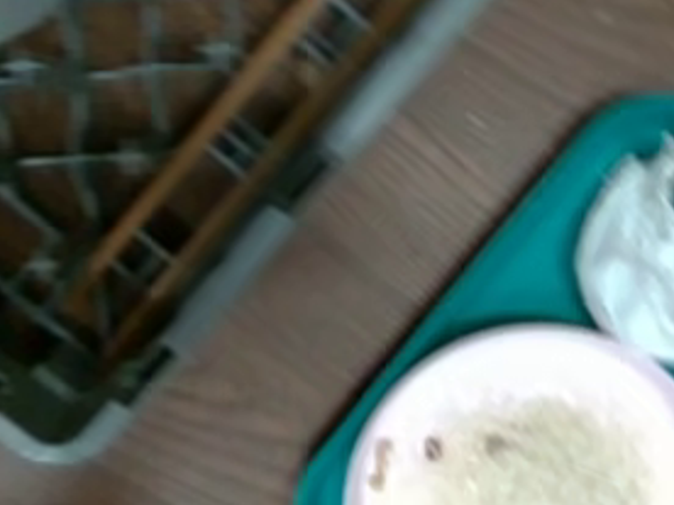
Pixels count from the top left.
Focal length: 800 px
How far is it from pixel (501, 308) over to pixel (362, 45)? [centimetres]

The distance is about 14.7 centimetres.

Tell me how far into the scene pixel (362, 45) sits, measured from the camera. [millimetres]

Maybe 363 millimetres.

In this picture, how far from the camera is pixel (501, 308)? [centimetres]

Pixel (501, 308) sits about 40.2 centimetres away.

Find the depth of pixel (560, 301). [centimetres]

I'd say 40.2 centimetres.

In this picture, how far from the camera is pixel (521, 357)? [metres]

0.397 metres.

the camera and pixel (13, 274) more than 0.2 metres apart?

Yes.

